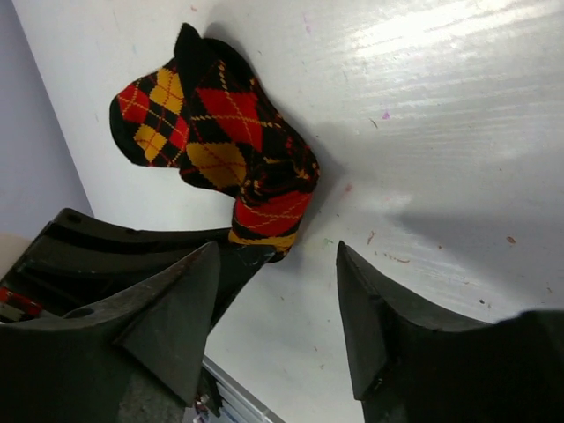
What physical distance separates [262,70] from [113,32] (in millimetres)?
203

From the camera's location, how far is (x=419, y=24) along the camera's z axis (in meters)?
0.122

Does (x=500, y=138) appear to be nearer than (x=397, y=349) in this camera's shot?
No

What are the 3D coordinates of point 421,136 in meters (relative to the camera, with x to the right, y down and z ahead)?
(0.052, -0.029, 0.136)

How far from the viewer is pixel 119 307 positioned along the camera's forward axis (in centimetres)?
8.0

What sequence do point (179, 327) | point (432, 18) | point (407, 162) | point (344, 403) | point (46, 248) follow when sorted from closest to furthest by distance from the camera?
point (179, 327)
point (432, 18)
point (407, 162)
point (46, 248)
point (344, 403)

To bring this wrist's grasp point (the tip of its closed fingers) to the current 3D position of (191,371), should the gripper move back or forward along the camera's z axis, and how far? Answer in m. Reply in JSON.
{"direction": "back", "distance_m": 0.039}

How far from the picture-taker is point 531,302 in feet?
0.419

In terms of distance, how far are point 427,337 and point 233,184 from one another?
0.184 meters

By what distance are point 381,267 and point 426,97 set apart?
3.35 inches

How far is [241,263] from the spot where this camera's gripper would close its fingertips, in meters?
0.059

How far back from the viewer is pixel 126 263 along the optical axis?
0.591 feet

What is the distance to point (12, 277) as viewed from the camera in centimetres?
15.6

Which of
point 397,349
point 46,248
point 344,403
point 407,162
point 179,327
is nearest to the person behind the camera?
point 397,349

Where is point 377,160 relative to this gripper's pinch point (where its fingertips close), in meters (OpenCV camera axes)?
(0.045, -0.040, 0.006)

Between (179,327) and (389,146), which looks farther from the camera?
(389,146)

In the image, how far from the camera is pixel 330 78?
0.518 feet

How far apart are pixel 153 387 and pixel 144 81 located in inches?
9.24

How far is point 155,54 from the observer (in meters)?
0.264

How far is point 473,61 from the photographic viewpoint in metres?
0.114

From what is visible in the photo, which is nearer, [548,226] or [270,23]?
[548,226]

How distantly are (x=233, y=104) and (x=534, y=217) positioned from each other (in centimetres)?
15.0

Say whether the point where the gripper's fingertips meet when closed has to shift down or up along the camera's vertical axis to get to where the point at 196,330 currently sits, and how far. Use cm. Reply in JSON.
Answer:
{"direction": "down", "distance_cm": 2.2}

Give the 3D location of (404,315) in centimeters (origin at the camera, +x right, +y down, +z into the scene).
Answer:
(2.5, 2.3, 7.4)

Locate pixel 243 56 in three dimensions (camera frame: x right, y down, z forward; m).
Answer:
(-0.026, -0.086, 0.194)

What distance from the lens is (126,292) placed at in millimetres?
93

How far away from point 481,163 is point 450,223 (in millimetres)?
28
